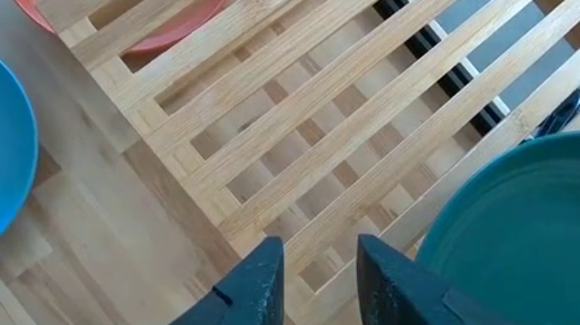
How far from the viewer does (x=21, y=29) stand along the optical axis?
36.2 cm

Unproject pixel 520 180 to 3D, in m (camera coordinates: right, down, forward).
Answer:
(0.105, 0.008, 0.192)

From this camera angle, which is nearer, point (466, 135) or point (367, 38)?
point (367, 38)

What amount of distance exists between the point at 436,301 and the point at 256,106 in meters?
0.328

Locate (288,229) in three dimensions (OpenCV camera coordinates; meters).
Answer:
(-0.001, 0.059, 0.367)

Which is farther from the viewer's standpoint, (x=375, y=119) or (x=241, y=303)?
(x=375, y=119)

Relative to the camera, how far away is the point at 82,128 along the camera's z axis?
1.164 feet

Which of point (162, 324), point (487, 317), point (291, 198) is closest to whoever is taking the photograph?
point (487, 317)

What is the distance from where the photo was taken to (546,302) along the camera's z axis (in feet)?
0.637

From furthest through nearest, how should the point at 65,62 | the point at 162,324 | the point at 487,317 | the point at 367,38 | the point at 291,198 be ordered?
the point at 65,62, the point at 162,324, the point at 367,38, the point at 291,198, the point at 487,317

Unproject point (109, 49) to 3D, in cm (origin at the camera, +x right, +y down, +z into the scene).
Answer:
(-8.6, -5.4, 20.1)

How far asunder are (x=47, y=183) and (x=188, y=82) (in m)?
0.192

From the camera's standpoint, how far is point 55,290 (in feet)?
1.072

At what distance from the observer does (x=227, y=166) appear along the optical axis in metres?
0.200

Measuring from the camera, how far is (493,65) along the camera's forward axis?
23.4 centimetres

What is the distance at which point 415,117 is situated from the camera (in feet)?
1.337

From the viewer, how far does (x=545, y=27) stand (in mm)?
244

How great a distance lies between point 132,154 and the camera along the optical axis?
358mm

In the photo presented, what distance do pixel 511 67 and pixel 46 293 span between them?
14.36 inches

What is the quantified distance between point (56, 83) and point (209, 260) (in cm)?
20.1

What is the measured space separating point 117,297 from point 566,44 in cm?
36.3

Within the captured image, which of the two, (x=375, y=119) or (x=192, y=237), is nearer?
(x=375, y=119)

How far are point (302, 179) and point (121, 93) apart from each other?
9.5 cm
